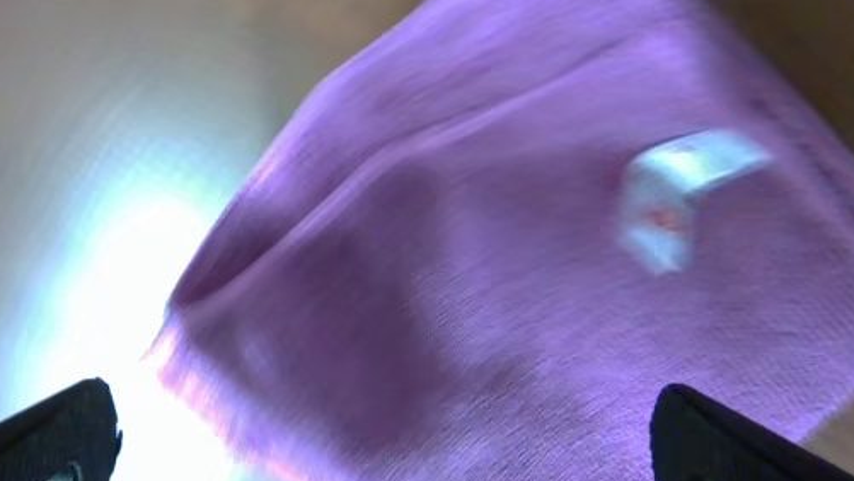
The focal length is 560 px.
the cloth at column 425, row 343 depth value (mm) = 156
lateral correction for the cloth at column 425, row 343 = right
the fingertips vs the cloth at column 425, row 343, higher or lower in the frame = lower
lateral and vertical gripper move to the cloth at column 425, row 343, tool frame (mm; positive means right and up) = 13, -25
